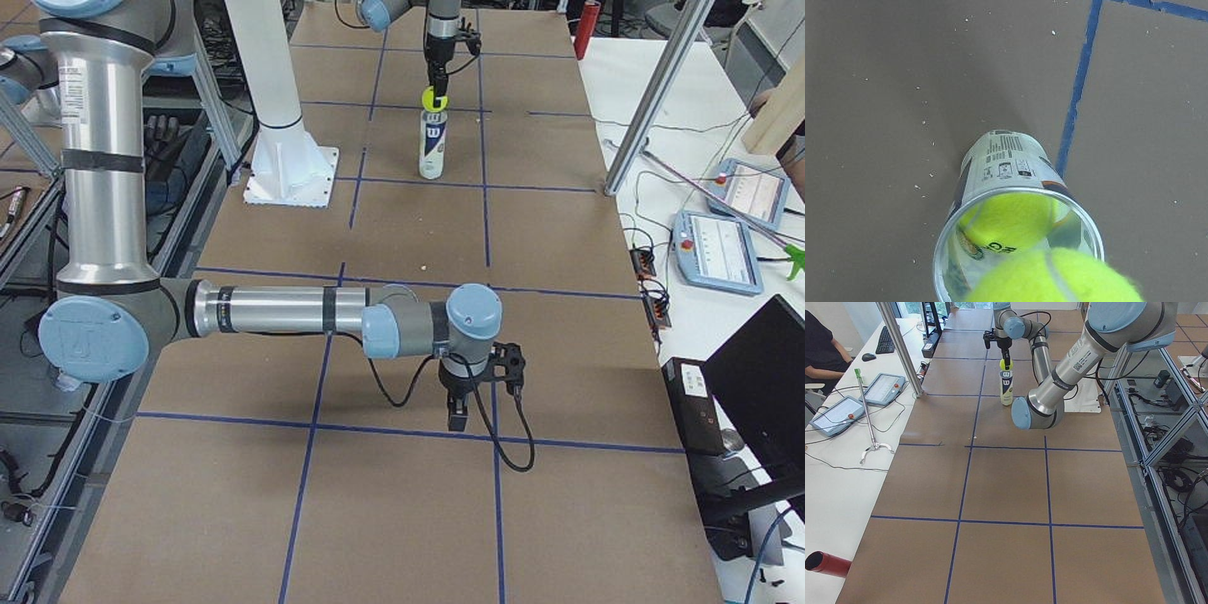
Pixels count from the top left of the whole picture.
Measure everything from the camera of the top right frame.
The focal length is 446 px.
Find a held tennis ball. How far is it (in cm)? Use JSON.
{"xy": [1055, 294], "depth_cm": 14.6}
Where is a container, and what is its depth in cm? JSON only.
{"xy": [1003, 167], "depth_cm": 24.9}
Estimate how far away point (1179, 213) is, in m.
0.424
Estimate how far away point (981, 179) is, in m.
0.237
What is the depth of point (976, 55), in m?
0.398
